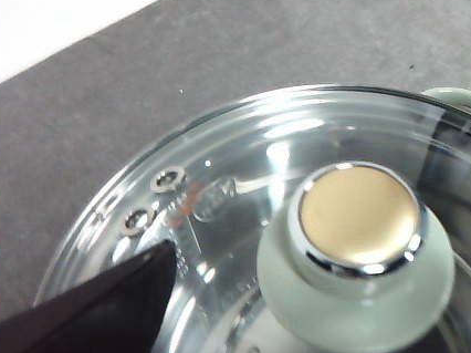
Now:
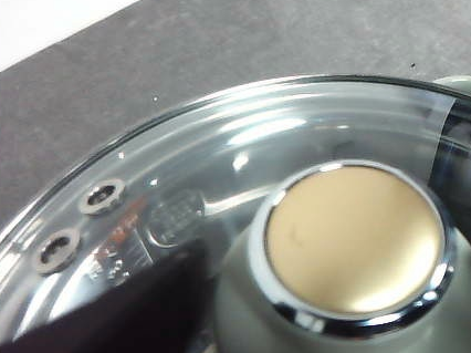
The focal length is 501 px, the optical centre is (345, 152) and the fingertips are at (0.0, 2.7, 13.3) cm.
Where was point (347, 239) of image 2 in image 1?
[354, 216]
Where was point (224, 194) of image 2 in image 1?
[257, 176]
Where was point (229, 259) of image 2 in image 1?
[271, 226]
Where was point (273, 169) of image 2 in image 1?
[294, 161]
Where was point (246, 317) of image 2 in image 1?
[282, 264]
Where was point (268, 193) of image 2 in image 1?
[292, 178]
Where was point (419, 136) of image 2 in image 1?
[413, 138]
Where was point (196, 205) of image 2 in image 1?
[230, 187]
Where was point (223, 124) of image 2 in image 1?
[255, 124]
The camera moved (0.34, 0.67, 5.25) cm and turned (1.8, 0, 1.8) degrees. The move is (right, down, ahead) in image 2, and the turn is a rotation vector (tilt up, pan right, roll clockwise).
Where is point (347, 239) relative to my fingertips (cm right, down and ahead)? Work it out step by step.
In image 1: (354, 216)
Lens distortion: small
With the camera's turn undone = (354, 216) rotated by (-1.8, 0, -1.8) degrees = (356, 232)
Shift in x = 356 − 347 = 9 px, too small to triangulate
Estimated depth ≈ 11.1 cm
Right of the camera = (x − centre x) × depth / focal length = (347 − 345) × 11.1 / 501 = 0.0 cm
Down from the camera = (y − centre y) × depth / focal length = (239 − 152) × 11.1 / 501 = 1.9 cm
Offset = (right, down, depth) − fingertips = (0.0, 1.9, 11.1) − (0.0, 2.7, 13.3) = (0.0, -0.8, -2.2) cm
Between the fingers? maybe
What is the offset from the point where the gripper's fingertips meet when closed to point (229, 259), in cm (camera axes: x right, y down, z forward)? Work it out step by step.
In image 1: (271, 226)
Lens distortion: small
With the camera's turn undone = (271, 226) rotated by (-1.8, 0, -1.8) degrees = (273, 244)
Shift in x = 273 − 229 = 44 px
Pixels from centre = 273 − 345 = -72 px
Depth = (focal length × move right − pixels from centre × move ahead) / shift = (501 × 0.34 − (-72) × 5.25) / 44 = (170.34 − (-378)) / 44 = 548.34 / 44 = 12.5 cm
Right of the camera = (x − centre x) × depth / focal length = (229 − 345) × 12.5 / 501 = -2.9 cm
Down from the camera = (y − centre y) × depth / focal length = (259 − 152) × 12.5 / 501 = 2.7 cm
Offset = (right, down, depth) − fingertips = (-2.9, 2.7, 12.5) − (0.0, 2.7, 13.3) = (-2.9, 0.0, -0.8) cm
Between the fingers? maybe
